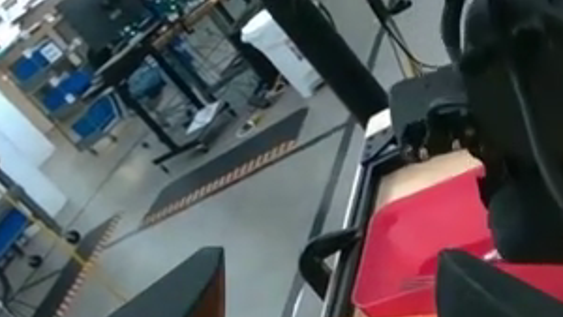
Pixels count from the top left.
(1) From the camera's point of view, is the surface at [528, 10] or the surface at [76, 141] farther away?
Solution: surface at [76, 141]
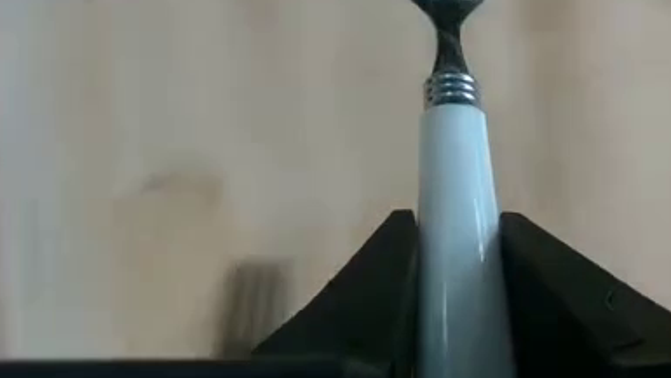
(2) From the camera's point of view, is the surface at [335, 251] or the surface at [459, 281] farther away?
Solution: surface at [335, 251]
